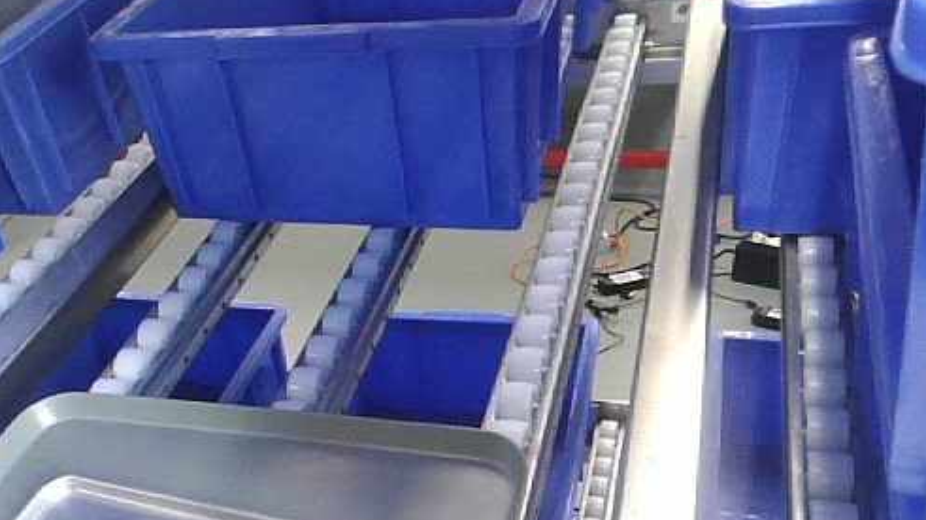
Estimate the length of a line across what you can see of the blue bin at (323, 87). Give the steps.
True size ≈ 35.1 cm
Edges: (132, 87), (559, 87)
Size in the image = 559 - 132 = 427 px
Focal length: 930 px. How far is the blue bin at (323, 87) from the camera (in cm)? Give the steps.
Distance = focal length * true size / size in the image = 930 * 35.1 / 427 = 76.4 cm
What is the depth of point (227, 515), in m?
0.526
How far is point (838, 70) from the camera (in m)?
0.584
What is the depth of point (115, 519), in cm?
53.5
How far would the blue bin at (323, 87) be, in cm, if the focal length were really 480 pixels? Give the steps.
Distance = focal length * true size / size in the image = 480 * 35.1 / 427 = 39.5 cm
